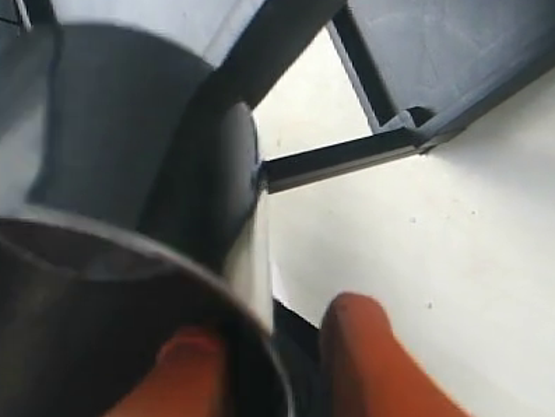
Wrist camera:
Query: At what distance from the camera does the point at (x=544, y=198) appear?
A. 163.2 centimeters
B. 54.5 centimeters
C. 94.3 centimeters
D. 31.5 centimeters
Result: D
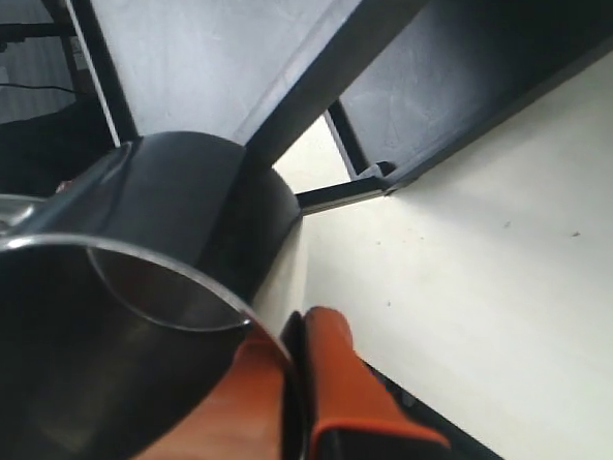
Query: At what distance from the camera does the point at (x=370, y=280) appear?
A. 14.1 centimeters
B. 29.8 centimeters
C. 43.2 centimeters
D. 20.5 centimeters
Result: C
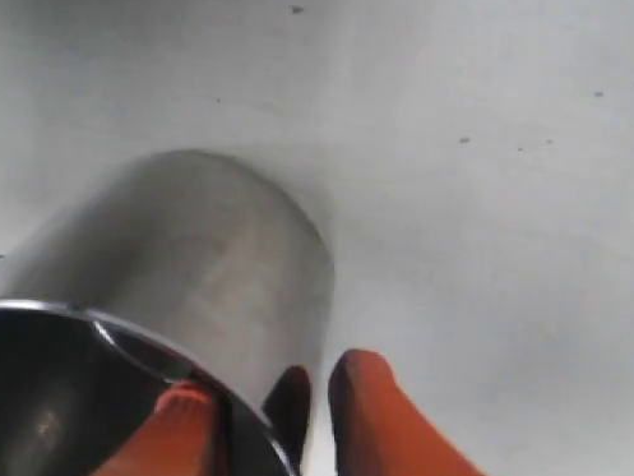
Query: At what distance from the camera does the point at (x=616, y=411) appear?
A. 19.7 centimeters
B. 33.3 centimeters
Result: A
